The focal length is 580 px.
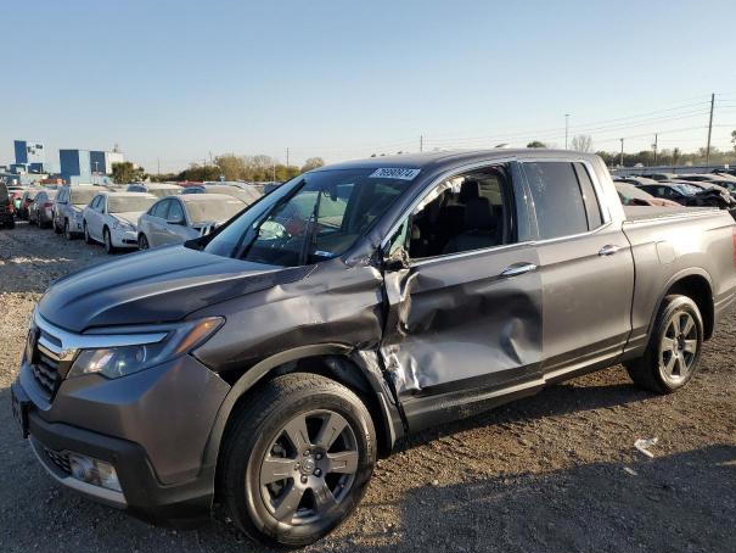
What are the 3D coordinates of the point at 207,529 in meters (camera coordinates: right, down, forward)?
(-0.83, 1.31, 3.01)

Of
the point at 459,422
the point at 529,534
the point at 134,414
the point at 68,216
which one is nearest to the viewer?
the point at 134,414

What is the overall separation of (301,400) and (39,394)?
1253 millimetres

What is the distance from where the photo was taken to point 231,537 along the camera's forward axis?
9.66ft

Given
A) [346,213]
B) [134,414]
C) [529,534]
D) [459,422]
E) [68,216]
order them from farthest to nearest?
[68,216]
[459,422]
[346,213]
[529,534]
[134,414]

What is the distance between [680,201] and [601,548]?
2090cm

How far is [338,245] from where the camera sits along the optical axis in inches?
127

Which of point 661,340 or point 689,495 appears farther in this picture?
point 661,340

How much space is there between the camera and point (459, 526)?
300cm

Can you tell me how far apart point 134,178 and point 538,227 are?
80391 mm

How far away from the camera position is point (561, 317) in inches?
147

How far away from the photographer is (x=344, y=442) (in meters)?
2.96

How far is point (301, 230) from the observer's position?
353 centimetres

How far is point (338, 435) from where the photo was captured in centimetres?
291

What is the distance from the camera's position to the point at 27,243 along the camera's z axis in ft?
56.0

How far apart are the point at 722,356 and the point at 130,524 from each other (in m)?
5.34

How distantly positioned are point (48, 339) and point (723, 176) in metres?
32.0

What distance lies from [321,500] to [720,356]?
4549 millimetres

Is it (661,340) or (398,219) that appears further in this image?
(661,340)

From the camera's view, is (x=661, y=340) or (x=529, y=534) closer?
(x=529, y=534)

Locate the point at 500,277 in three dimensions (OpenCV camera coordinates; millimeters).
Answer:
(788, 3, 3470)

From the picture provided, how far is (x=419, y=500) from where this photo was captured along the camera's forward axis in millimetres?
3253

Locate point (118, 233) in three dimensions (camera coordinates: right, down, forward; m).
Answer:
(-5.81, -1.01, 13.48)
